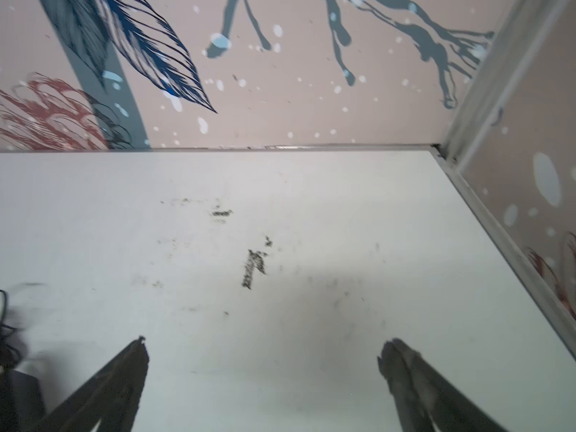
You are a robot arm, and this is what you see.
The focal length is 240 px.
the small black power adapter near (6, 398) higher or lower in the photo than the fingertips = lower
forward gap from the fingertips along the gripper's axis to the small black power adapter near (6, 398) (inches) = 2
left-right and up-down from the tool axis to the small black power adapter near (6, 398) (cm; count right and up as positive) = (-20, -12)
